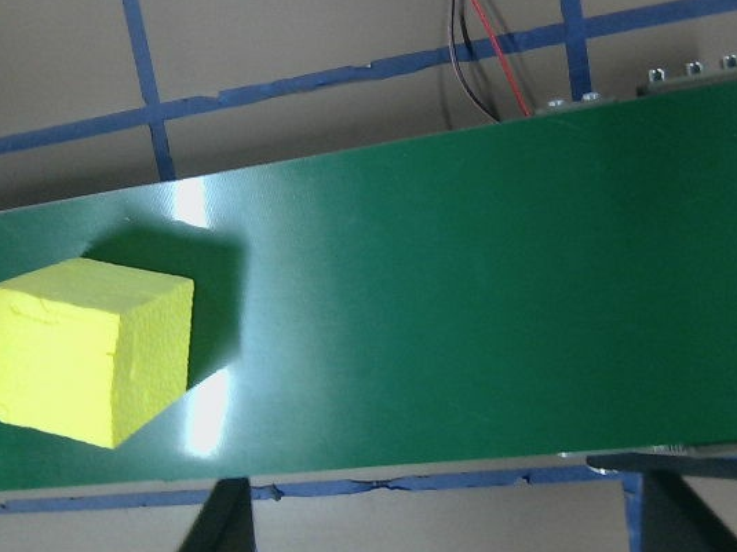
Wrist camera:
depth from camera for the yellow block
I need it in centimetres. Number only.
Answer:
25.8
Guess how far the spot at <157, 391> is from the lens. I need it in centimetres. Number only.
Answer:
29.3
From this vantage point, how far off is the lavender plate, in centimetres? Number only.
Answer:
lavender plate not visible
